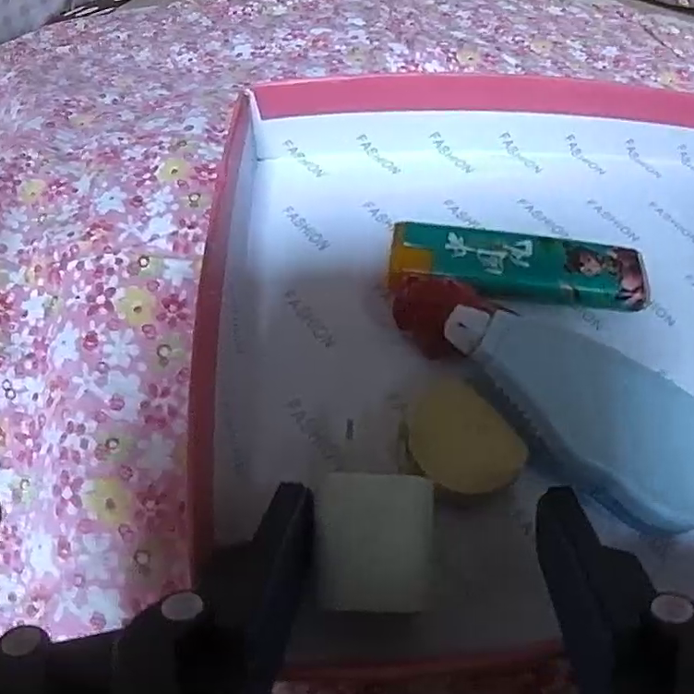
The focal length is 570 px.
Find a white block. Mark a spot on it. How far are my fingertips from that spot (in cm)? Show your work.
Where the fingertips would meet: pixel (419, 500), depth: about 13.1 cm
White block: pixel (376, 520), depth: about 10.9 cm
Forward = object depth - fingertip depth = 10.9 - 13.1 = -2.2 cm
Right of the fingertips: about -0.9 cm
Down from the fingertips: about -0.1 cm
Straight-line distance = sqrt(forward^2 + right^2 + down^2) = sqrt((-2.2)^2 + (-0.9)^2 + (-0.1)^2) = 2.4 cm
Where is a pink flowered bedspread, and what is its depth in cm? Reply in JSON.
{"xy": [17, 224], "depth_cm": 17.8}
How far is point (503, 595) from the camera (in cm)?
12.6
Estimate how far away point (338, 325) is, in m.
0.16
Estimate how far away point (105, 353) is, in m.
0.15
